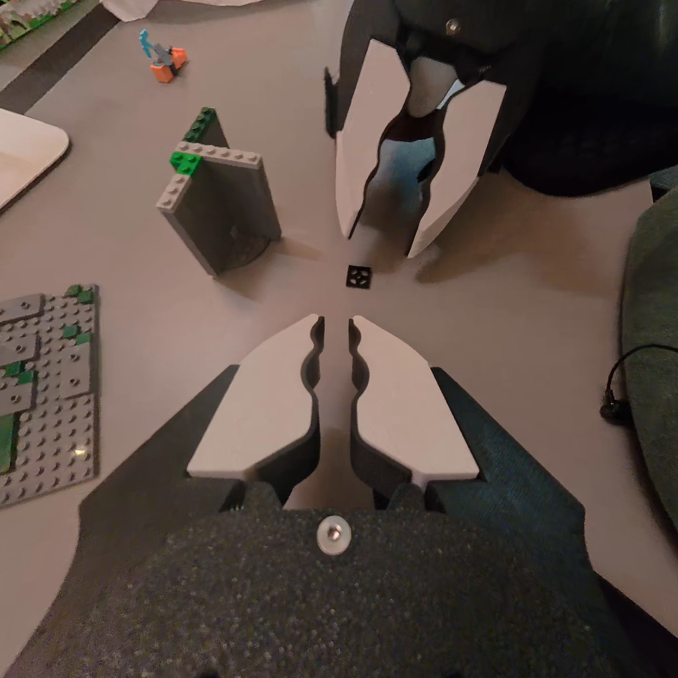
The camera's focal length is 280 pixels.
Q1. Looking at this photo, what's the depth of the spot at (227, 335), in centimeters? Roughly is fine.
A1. 19 cm

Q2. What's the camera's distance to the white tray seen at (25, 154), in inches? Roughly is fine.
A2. 10 in

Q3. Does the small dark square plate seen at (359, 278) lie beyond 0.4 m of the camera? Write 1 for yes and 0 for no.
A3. 0

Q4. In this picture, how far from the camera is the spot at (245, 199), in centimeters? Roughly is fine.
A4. 18 cm

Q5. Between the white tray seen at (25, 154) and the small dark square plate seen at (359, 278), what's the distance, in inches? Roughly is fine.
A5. 12 in

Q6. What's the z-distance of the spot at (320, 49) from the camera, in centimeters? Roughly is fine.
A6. 31 cm

